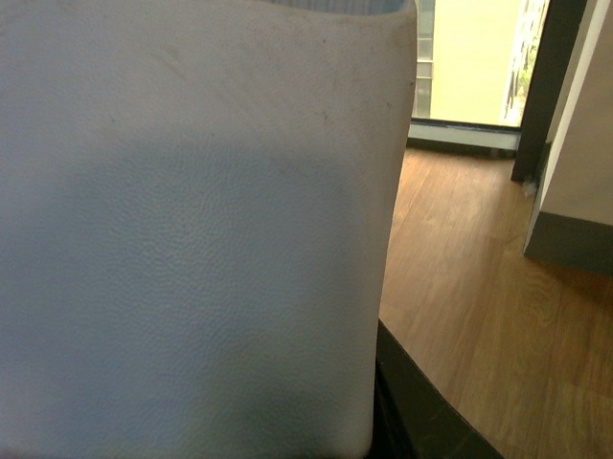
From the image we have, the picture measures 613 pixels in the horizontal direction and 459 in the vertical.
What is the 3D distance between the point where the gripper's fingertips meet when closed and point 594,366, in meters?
0.619

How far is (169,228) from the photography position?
2.44 inches

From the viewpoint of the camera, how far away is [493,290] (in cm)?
66.2

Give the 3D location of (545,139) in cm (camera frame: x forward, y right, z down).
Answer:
(72.3, 45.8, -18.3)

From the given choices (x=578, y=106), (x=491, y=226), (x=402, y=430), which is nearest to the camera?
(x=402, y=430)

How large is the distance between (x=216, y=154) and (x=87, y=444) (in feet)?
0.178

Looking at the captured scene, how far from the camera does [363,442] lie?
6.7 centimetres

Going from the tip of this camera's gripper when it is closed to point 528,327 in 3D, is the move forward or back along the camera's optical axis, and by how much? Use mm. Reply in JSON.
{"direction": "forward", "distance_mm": 498}

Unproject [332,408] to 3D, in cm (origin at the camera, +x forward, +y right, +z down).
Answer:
(6.4, 0.4, 2.9)

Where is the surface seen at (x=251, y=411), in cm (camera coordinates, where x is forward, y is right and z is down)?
(6.4, -0.9, 3.0)

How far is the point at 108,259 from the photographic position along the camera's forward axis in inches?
2.49

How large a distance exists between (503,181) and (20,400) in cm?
96.7

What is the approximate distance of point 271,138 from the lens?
6.3 centimetres

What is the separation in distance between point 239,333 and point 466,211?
842 millimetres

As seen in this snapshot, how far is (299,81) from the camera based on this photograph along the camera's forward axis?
63 millimetres

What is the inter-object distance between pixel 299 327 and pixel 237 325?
0.035 feet

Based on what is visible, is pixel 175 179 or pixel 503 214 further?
pixel 503 214

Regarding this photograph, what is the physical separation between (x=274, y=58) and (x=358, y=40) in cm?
1.5

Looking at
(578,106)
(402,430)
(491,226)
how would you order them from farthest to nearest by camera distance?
1. (491,226)
2. (578,106)
3. (402,430)

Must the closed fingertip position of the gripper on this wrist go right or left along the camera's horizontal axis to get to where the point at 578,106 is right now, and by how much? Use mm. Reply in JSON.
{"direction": "right", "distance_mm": 359}

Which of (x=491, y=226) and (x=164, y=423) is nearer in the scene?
(x=164, y=423)

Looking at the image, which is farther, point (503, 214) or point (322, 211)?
point (503, 214)

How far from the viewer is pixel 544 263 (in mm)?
686

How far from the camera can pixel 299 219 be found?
64mm

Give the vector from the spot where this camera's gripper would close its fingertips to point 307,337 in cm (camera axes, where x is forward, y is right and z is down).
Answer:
(-3.5, -0.9, -0.4)

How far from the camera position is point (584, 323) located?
0.591 metres
